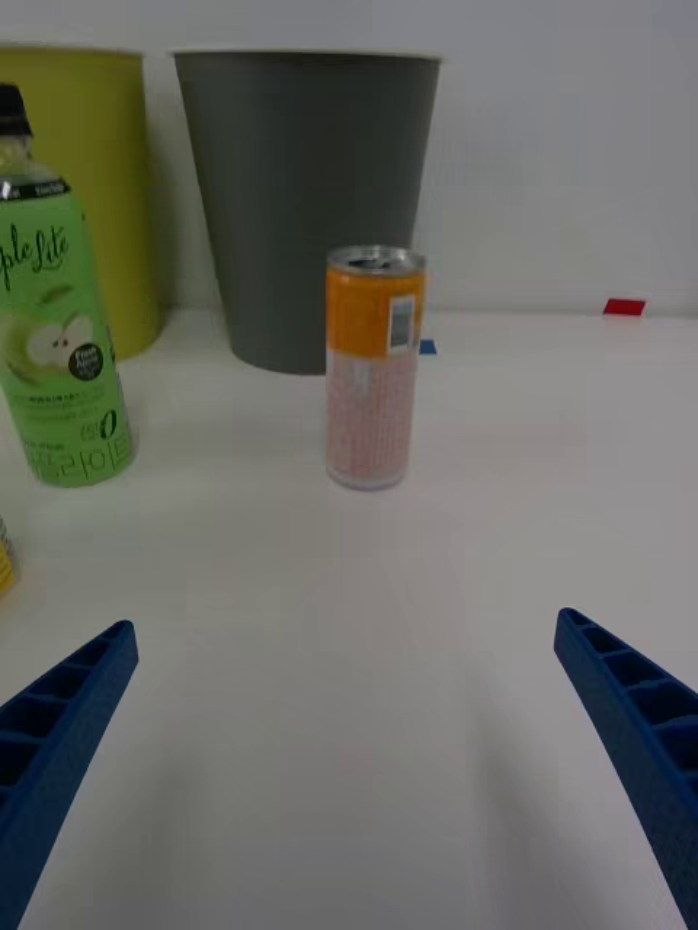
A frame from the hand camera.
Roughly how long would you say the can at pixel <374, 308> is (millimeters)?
Somewhere around 139 mm.
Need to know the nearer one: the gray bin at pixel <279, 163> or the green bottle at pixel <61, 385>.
It's the green bottle.
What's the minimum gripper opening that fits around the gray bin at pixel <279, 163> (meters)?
0.164 m wide.
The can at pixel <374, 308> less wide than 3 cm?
No.
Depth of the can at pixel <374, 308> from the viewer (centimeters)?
28.3 cm.
